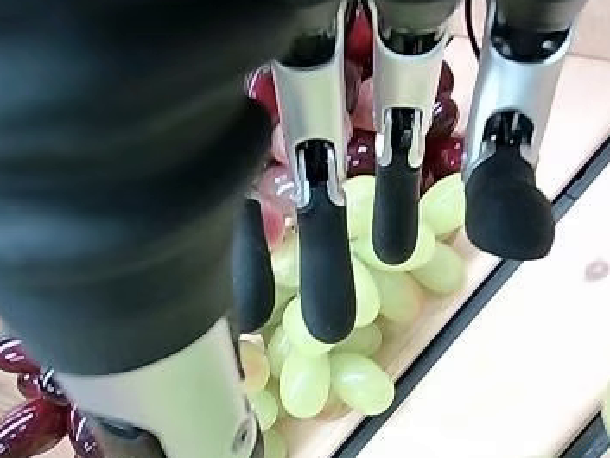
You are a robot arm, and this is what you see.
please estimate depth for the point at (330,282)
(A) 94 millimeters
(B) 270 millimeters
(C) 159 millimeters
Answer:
(C) 159 millimeters
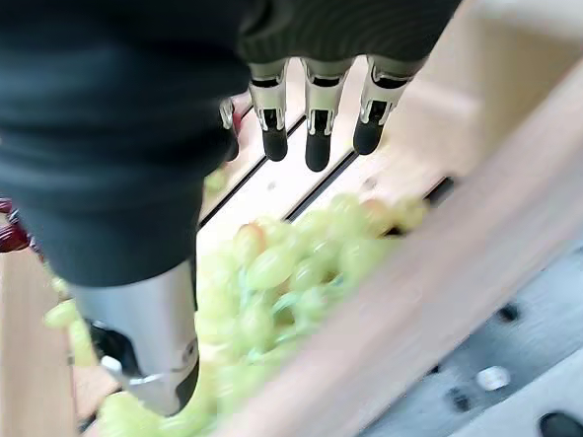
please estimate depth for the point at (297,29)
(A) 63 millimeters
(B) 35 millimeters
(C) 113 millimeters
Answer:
(A) 63 millimeters
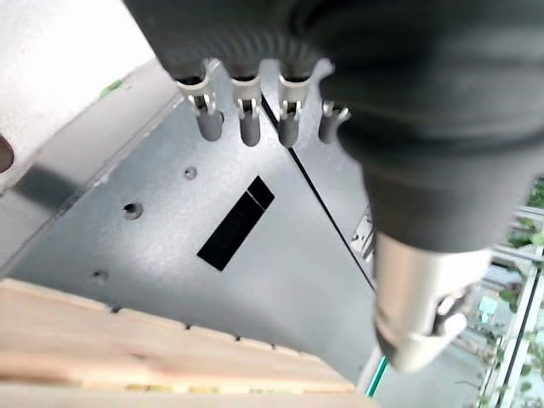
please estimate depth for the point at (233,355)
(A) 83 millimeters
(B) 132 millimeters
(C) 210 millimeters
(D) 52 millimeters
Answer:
(C) 210 millimeters
